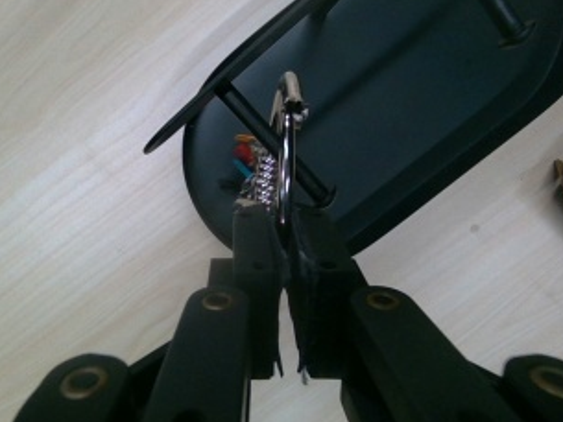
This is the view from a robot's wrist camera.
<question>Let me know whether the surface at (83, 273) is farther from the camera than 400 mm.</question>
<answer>No</answer>
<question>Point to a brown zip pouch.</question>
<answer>I don't see the brown zip pouch anywhere in the frame.</answer>
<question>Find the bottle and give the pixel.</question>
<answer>I don't see any bottle in this image.</answer>
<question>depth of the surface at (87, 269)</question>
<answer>277 mm</answer>
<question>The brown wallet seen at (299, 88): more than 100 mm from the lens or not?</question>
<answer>I can't find the brown wallet in this picture.</answer>
